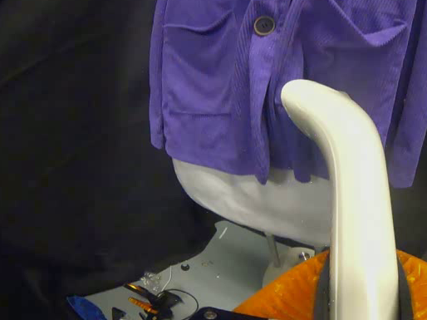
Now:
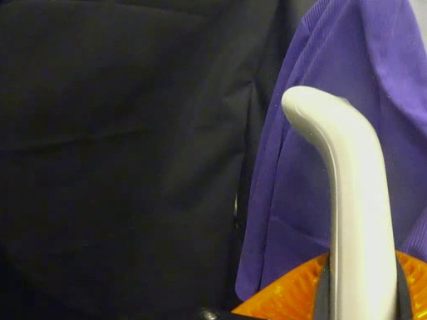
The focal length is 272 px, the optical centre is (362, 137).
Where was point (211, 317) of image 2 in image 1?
on the gripper
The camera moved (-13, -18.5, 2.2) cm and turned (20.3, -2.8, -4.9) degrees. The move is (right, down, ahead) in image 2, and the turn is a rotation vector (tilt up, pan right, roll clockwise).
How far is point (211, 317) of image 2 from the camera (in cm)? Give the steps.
In image 1: it moves with the camera, so can't triangulate
Depth ≈ 5.9 cm
